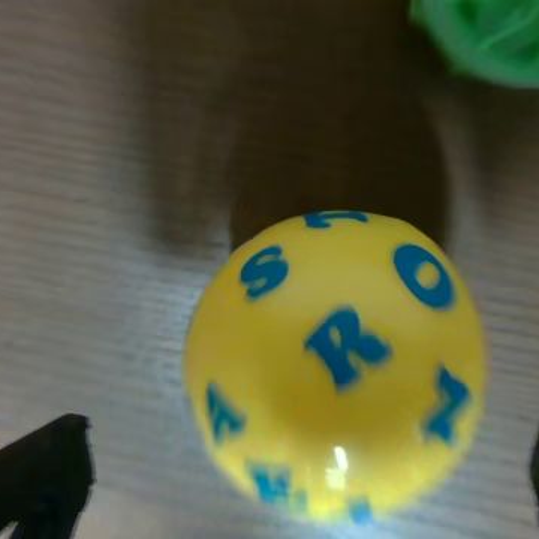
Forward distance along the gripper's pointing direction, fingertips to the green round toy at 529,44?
Close to 3.4 cm.
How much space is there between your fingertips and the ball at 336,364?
It's 2.6 cm.
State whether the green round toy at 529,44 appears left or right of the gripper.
Going by the photo, right.
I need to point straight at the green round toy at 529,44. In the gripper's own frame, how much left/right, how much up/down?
The gripper should go 4.5 cm right and 7.0 cm up.
